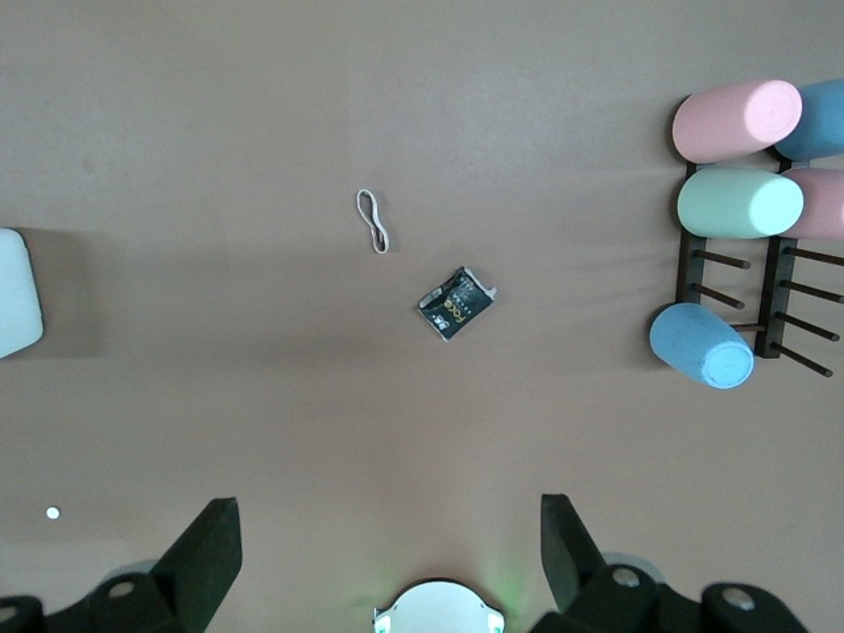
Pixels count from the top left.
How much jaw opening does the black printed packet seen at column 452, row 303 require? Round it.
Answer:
~5 cm.
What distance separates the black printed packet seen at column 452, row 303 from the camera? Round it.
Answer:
~61 cm.
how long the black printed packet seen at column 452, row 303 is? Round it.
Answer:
~8 cm.
